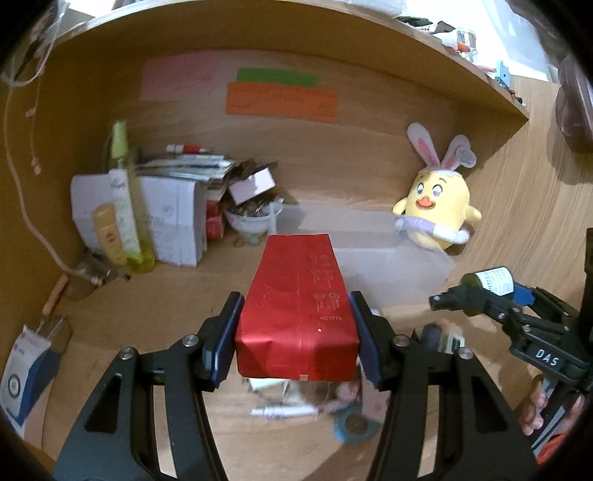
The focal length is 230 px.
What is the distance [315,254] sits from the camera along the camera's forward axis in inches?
6.33

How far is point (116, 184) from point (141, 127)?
199 mm

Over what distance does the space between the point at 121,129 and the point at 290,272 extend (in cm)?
26.1

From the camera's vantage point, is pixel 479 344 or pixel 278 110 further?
pixel 278 110

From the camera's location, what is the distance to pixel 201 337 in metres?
0.077

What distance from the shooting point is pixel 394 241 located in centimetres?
42.5

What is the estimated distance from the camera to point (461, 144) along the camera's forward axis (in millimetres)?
387

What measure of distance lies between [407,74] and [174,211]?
0.485 meters

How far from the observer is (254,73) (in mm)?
324

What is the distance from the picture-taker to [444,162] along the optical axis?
408 millimetres

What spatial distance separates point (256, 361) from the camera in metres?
0.086

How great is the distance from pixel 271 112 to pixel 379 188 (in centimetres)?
29.0

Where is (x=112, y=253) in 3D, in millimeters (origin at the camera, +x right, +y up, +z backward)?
(-277, -21, -260)

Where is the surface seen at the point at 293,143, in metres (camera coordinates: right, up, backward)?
(-0.005, 0.183, -0.410)

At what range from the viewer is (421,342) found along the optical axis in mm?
220

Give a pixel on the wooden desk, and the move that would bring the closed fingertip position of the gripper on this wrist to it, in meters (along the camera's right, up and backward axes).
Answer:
[148,322], offset (-0.178, -0.065, -0.089)

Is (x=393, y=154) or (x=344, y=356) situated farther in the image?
(x=393, y=154)

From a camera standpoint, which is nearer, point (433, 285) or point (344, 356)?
point (344, 356)
